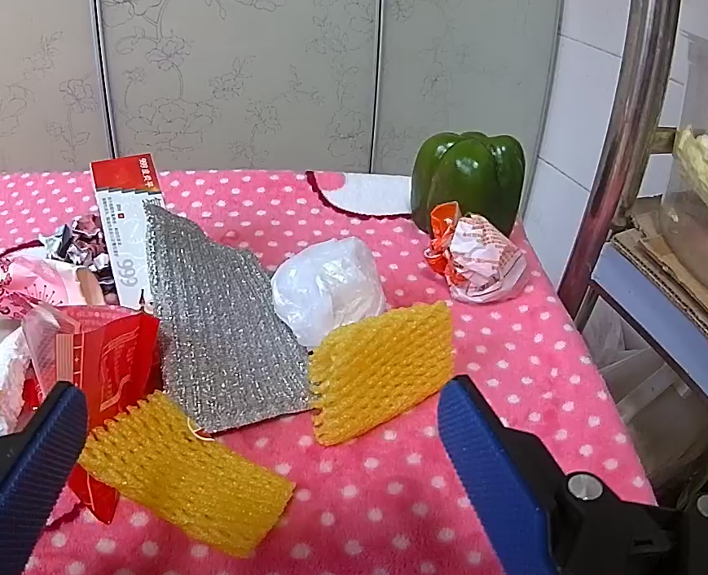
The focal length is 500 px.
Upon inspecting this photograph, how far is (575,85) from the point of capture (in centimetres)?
79.0

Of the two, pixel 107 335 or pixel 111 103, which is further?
pixel 111 103

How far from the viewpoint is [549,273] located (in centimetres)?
97.3

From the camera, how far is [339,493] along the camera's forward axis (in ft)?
0.683

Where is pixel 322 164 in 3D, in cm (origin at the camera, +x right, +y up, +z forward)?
(-4.6, 18.8, 75.5)

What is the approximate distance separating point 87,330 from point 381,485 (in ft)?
0.463

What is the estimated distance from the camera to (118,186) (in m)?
0.265

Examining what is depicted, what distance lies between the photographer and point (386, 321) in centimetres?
22.9

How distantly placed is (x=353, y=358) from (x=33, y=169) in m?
0.591

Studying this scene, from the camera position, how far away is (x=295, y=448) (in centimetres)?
22.6

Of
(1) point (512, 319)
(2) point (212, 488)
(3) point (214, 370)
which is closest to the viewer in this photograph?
(2) point (212, 488)

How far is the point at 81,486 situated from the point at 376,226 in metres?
0.276

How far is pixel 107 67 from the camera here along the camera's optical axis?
537 mm

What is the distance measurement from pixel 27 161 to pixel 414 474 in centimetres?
63.2

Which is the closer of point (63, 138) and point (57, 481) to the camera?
point (57, 481)

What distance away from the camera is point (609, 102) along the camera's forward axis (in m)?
0.730

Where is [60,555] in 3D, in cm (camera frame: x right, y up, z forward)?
(-11.3, -11.4, 15.9)

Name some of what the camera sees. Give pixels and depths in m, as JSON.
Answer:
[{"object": "bench", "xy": [341, 564], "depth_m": 0.180}]
